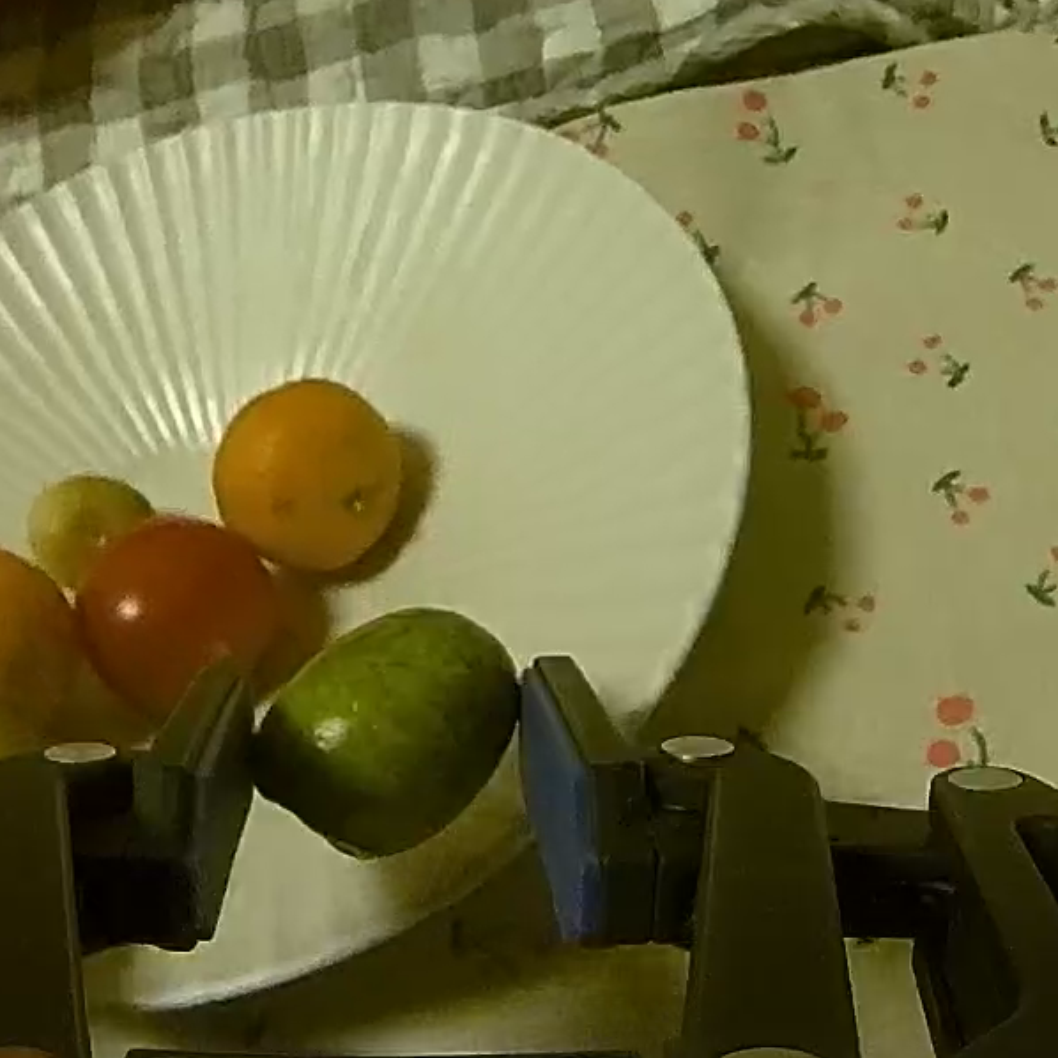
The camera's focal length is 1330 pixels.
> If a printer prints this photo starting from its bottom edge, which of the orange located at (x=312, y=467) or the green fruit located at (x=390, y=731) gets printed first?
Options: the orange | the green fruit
the green fruit
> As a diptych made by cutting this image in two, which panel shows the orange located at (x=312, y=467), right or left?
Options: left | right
left
